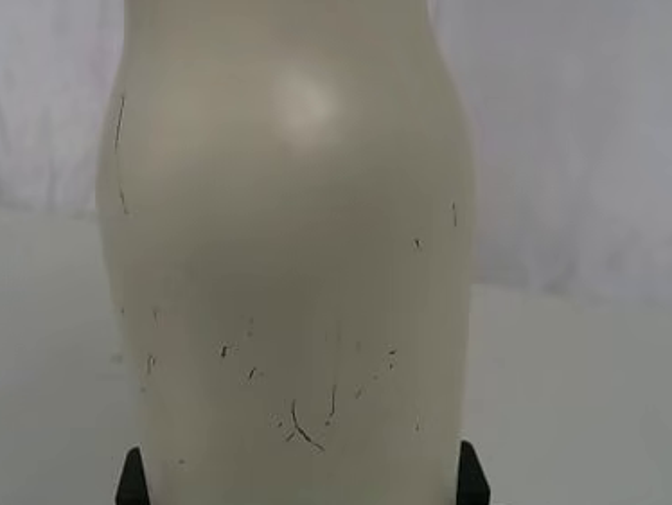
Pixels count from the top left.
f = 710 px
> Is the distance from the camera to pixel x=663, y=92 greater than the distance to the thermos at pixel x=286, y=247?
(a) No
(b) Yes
(b)
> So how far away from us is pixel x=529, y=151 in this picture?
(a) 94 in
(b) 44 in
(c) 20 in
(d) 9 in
(c)
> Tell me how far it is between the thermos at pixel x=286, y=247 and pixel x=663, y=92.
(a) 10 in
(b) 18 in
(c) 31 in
(b)
